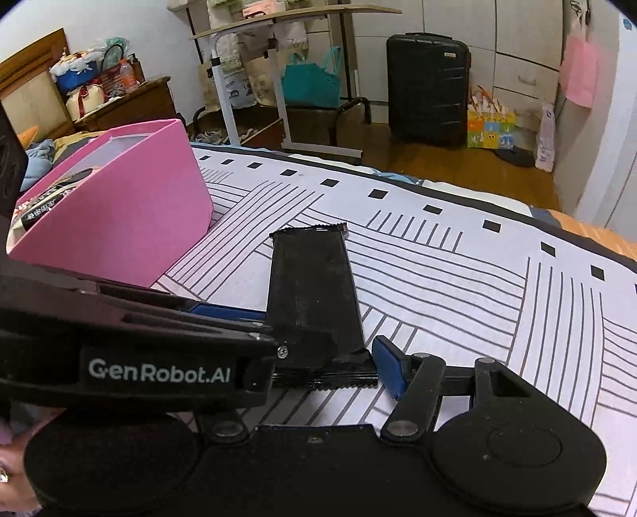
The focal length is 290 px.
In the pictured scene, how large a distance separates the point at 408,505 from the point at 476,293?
17.9 cm

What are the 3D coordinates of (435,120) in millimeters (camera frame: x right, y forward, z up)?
(558, 1147, 711)

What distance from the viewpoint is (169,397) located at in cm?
6.3

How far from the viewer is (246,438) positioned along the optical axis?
2.18 inches

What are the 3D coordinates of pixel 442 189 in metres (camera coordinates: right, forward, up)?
(0.143, 0.299, 0.097)

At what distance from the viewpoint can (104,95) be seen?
0.916 metres

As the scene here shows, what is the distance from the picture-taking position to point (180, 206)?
0.769 ft

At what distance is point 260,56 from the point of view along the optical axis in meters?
1.158

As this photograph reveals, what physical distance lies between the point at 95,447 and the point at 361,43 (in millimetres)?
1644

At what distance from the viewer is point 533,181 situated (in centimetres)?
101.4

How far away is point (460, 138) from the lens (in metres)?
1.185

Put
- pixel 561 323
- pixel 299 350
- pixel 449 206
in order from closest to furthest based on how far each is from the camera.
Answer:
1. pixel 299 350
2. pixel 561 323
3. pixel 449 206

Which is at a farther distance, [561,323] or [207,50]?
[207,50]

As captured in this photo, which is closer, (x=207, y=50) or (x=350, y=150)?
(x=350, y=150)

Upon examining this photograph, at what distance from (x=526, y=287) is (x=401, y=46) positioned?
1.246 metres

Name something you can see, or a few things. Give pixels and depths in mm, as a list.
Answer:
- pink fabric storage box (131, 207): 194 mm

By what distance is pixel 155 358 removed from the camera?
61 mm

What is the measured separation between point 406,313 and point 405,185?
0.166m
